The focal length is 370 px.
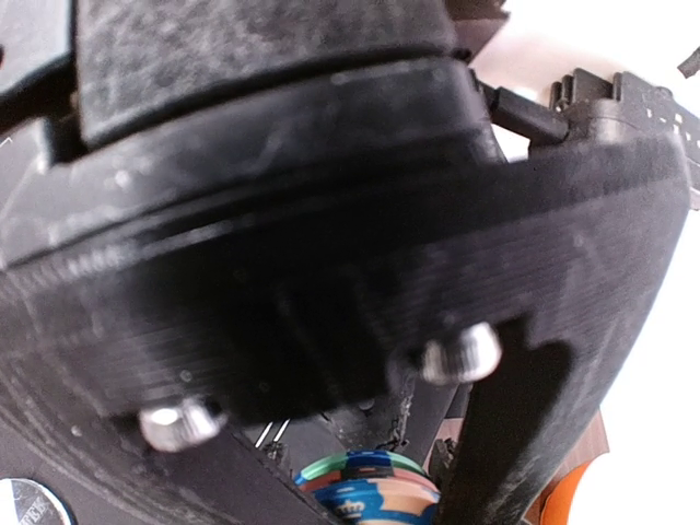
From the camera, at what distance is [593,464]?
23.5cm

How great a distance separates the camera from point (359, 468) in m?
0.076

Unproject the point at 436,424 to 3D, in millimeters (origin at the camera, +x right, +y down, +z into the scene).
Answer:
(58, 117, 242)

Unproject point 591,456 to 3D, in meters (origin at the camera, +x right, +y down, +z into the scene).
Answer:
(0.255, 0.212, 0.306)

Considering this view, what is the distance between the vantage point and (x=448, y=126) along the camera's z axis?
19 millimetres

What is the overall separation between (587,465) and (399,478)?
0.916 feet

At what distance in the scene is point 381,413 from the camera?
10.8cm

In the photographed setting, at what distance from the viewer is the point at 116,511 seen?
0.491 feet

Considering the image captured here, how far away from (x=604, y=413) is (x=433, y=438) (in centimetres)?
26.1

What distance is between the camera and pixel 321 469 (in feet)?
0.255

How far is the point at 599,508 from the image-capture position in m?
0.224

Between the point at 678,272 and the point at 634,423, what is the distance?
0.173 metres

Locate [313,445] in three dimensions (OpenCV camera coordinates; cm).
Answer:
(-2.6, 11.7, 21.4)

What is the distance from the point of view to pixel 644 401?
0.296m

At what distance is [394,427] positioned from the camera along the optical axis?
0.112m
